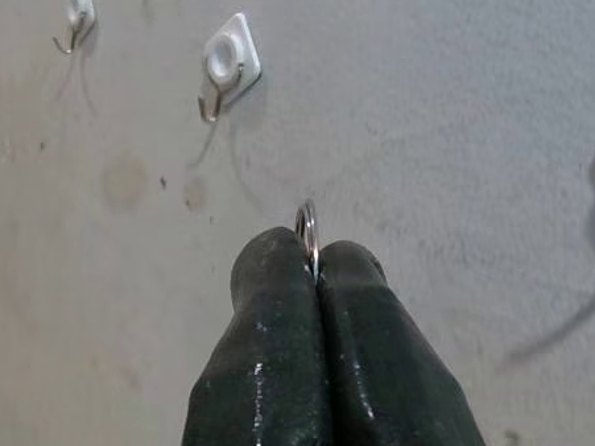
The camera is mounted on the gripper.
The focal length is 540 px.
Based on this photo, what's the distance between the surface at (257,63) and the surface at (351,231)? Give it in inches. 4.3 inches
Guess how far the surface at (257,63) is from the lens. Give it in inches. 11.8 inches
Which is the closer of the two, the surface at (351,231) or the surface at (140,44)? the surface at (351,231)
What's the camera's distance to the surface at (428,58)? Give it in inches. 8.9 inches
What depth does the camera see the surface at (135,363) at? Give it in inches. 17.2 inches
Report the depth value at the surface at (350,203). Give it in inches. 10.3 inches
Depth reading at the surface at (140,269)? Give it in inches. 16.3 inches
